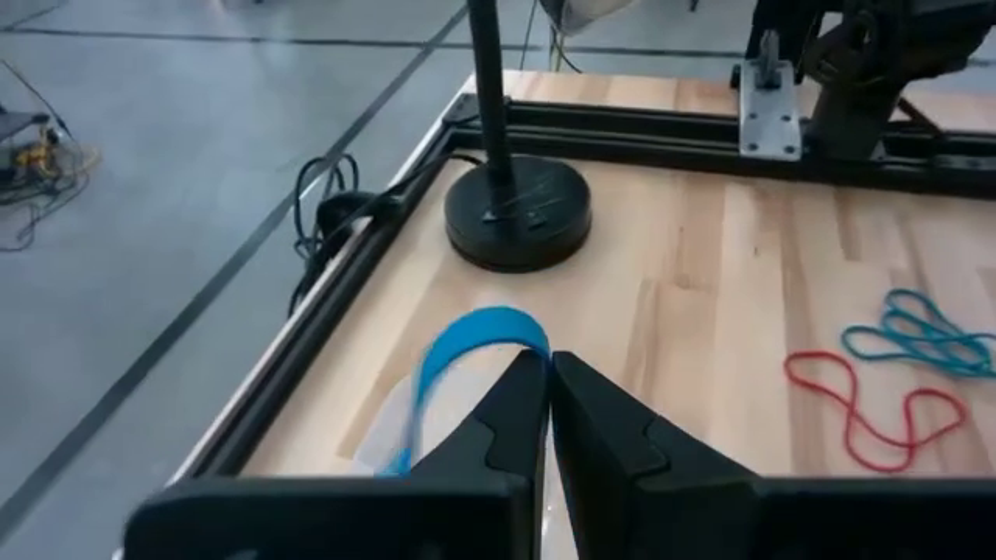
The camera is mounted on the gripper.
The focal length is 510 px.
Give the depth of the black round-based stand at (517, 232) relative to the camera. about 39.9 centimetres
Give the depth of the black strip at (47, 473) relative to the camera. about 130.8 centimetres
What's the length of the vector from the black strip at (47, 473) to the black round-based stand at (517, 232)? about 160.0 centimetres
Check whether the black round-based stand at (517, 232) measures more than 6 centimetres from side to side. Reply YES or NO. YES
